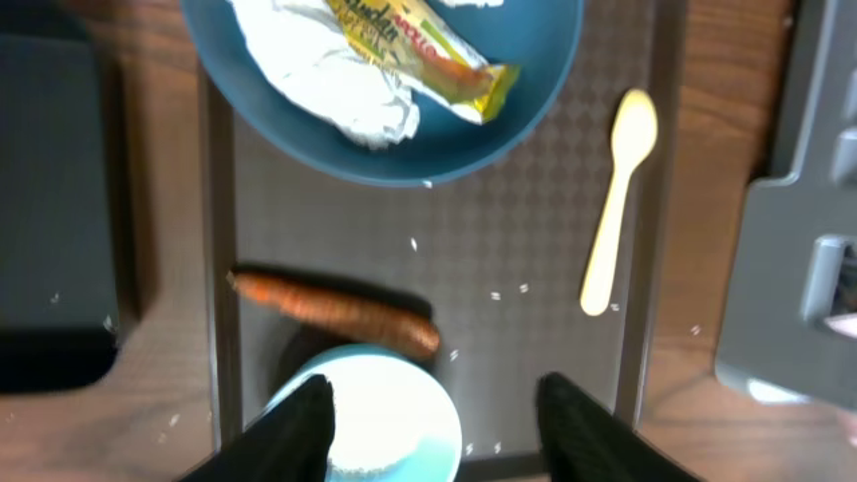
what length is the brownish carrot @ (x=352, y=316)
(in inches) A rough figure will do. ~5 inches
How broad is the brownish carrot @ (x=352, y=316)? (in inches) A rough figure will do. ~1 inch
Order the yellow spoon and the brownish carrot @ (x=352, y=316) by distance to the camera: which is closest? the brownish carrot
